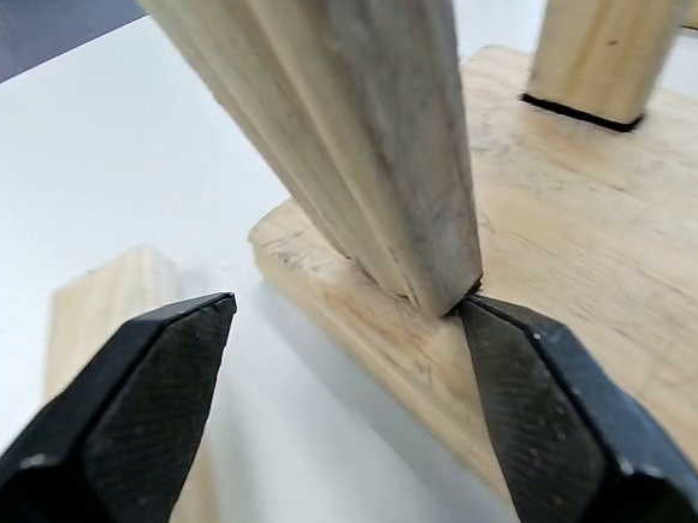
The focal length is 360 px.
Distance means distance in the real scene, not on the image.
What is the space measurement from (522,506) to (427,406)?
0.03m

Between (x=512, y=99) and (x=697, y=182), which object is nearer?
(x=697, y=182)

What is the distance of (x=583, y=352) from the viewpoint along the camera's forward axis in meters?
0.06

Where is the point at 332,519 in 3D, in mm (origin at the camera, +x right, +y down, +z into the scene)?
(-4, 66, 88)

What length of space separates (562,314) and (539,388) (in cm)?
3.8

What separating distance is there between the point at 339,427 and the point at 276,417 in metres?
0.02

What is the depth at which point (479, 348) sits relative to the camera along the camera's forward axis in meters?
0.08

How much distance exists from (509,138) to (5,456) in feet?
0.47

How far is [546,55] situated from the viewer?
0.12m

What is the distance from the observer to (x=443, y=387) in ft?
0.28

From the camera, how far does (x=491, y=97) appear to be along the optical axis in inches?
5.48

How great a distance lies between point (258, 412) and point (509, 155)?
0.375 ft

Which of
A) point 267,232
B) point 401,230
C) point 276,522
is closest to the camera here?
point 401,230

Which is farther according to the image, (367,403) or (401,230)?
(367,403)

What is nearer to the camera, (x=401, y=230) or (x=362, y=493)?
(x=401, y=230)

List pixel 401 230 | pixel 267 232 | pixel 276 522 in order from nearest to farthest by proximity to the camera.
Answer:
1. pixel 401 230
2. pixel 276 522
3. pixel 267 232

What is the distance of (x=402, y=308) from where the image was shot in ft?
0.33

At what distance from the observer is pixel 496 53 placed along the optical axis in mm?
155

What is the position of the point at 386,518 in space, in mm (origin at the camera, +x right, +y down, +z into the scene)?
(10, 65, 87)

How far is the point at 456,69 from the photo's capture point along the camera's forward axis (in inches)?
1.77

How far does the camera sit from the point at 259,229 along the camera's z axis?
0.12 m

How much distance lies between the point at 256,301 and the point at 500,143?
10.1cm

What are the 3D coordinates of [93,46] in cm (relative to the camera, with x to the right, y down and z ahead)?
(-19.0, -16.0, 28.4)
